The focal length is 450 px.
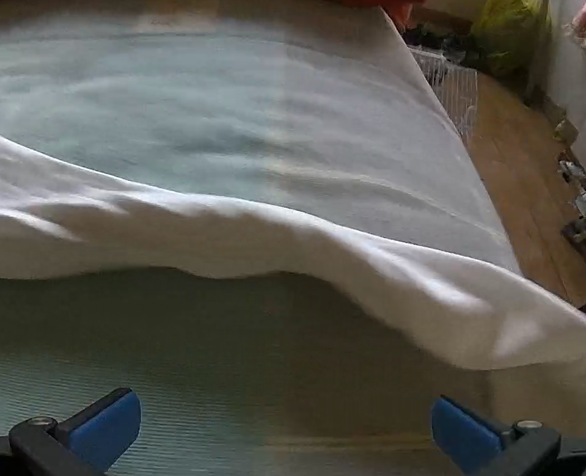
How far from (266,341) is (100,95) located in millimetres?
223

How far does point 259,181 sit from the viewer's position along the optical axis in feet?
0.81

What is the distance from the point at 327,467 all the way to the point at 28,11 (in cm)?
53.5

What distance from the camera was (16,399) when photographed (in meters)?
0.14

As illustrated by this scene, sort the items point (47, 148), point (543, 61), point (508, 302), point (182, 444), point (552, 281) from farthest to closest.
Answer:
point (543, 61) → point (552, 281) → point (47, 148) → point (508, 302) → point (182, 444)

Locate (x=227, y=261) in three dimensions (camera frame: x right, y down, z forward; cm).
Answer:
(-2.7, 1.0, 18.5)

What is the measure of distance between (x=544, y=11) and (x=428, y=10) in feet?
1.98

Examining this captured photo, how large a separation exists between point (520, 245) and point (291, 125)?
3.122 feet

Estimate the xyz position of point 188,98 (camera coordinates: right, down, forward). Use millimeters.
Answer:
(-71, -97, 299)

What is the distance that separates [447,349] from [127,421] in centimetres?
12.5

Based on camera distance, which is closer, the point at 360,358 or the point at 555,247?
the point at 360,358

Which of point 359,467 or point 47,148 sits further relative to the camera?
point 47,148

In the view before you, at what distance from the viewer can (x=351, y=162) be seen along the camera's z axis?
10.91 inches

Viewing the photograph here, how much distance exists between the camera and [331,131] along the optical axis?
11.70 inches

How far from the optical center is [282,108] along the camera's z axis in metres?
0.30

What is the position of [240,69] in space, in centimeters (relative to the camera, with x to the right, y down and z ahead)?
(-4.0, -13.3, 34.0)

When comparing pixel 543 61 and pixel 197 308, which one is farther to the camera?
pixel 543 61

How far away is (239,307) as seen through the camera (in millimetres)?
190

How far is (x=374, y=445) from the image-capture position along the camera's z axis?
0.16 metres

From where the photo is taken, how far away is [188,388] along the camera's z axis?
16.1 cm

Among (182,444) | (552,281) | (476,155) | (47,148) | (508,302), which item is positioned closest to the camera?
(182,444)

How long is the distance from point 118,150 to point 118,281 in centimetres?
9.9

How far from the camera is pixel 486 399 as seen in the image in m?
0.18
